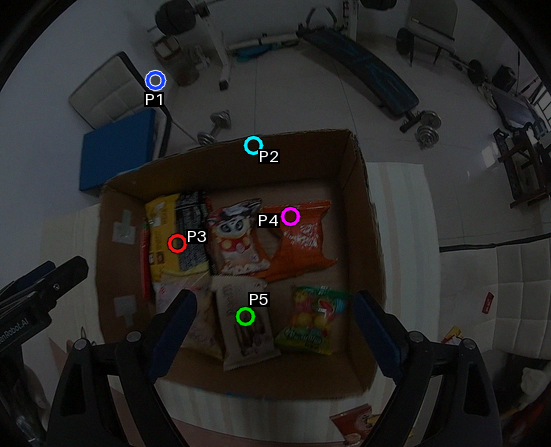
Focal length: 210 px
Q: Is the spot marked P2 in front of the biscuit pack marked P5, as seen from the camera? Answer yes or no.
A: Yes.
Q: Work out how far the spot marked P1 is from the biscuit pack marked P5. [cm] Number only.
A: 175.0
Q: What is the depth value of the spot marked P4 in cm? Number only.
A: 24.3
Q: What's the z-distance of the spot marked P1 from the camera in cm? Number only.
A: 110.7
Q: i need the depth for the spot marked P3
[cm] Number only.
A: 26.1
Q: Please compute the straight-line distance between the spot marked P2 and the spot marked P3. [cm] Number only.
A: 16.0
